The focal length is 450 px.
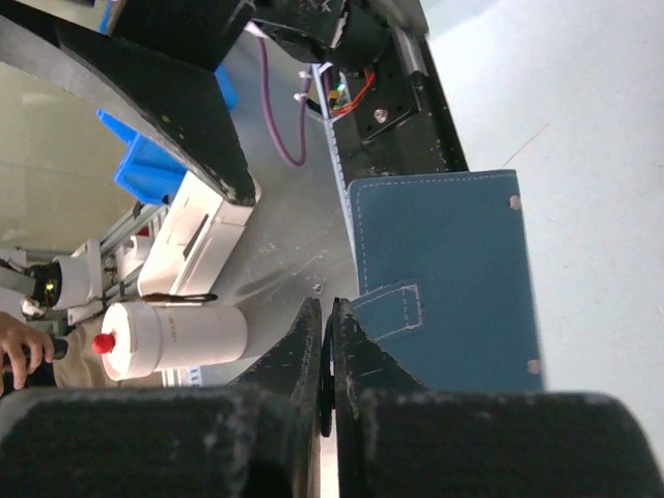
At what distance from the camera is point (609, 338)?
0.316 meters

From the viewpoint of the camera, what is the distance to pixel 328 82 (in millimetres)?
531

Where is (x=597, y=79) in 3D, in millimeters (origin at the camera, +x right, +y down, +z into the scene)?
(199, -127, 333)

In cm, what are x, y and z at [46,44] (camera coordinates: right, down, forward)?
(-10.2, -7.3, 15.8)

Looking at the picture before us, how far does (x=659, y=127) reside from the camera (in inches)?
11.99

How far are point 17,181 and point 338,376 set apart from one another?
6.098 ft

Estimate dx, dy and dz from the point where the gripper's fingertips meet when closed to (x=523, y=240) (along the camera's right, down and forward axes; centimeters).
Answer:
(8.4, -2.2, 4.5)

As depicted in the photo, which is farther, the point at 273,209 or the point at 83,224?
the point at 83,224

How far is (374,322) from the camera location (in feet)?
0.551

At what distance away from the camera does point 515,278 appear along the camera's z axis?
19.1 centimetres

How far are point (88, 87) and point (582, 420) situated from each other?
0.189 meters

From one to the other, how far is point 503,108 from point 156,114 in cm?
31.0

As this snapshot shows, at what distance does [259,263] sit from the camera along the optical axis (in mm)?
593

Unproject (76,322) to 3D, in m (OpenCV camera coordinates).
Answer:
(-0.541, 0.155, 0.936)

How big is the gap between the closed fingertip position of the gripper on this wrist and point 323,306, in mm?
21

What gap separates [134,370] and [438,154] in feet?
1.297

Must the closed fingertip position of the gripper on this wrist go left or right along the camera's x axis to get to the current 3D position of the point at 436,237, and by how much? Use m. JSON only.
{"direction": "right", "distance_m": 0.043}

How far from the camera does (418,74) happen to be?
1.443 feet

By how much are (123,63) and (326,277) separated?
1.174ft

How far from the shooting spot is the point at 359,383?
7.7 centimetres

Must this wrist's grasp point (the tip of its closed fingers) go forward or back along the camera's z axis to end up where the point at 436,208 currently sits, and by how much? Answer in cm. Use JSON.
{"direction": "forward", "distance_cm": 3.4}

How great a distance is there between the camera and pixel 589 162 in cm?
33.2

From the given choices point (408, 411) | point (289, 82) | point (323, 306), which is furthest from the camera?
point (289, 82)

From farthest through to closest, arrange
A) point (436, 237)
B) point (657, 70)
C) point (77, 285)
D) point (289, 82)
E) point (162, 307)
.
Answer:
point (77, 285) > point (289, 82) > point (162, 307) > point (657, 70) > point (436, 237)

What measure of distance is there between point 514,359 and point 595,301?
0.179 m

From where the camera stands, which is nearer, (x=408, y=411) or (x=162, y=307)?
(x=408, y=411)

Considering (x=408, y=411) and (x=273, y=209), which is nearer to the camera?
(x=408, y=411)
